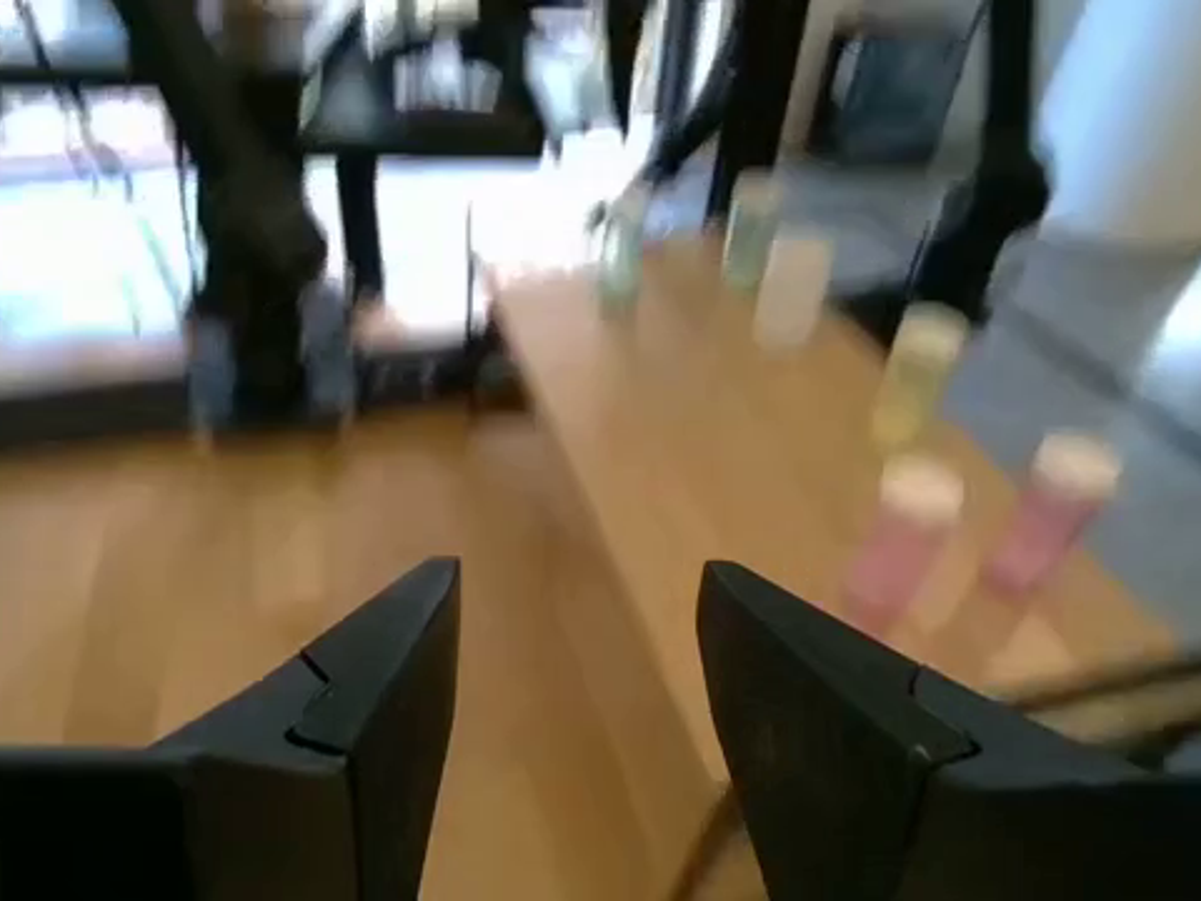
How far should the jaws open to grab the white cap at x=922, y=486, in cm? about 2.8 cm
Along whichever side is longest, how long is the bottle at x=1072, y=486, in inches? about 2.5 in
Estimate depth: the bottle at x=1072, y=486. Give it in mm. about 283 mm
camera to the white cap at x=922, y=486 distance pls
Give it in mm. about 278 mm
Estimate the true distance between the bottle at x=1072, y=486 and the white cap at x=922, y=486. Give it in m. about 0.056 m
